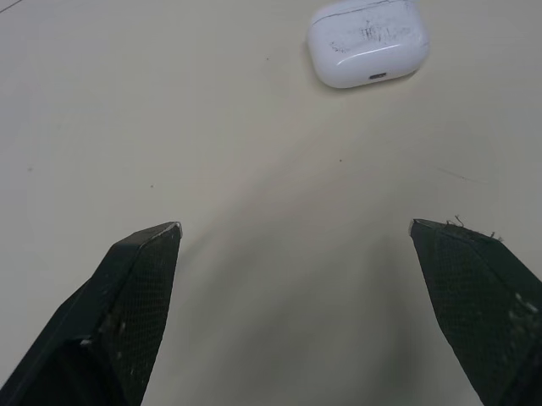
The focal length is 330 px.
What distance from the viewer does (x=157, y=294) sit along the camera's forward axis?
7.8cm

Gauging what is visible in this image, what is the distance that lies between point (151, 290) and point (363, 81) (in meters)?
0.120

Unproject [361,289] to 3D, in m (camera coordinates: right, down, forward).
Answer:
(0.030, 0.029, 0.112)

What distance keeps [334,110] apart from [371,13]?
0.043m

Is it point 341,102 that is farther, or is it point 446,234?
point 341,102

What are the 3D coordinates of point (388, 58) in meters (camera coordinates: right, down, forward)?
(0.048, -0.060, 0.136)

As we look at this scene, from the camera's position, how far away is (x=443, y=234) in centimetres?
8.3

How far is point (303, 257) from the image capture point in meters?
0.123

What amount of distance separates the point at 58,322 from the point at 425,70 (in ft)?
0.539

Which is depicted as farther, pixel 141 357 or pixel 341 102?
pixel 341 102

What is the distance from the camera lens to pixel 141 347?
6.8 centimetres

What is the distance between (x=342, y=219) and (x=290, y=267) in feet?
0.091

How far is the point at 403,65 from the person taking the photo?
0.137 metres

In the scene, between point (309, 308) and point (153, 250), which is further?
point (309, 308)

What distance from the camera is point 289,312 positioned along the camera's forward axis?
0.111 m

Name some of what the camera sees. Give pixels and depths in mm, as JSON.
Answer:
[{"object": "case", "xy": [368, 43], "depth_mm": 135}]

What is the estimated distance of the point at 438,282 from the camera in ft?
0.283

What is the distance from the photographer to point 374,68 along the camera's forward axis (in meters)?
0.137
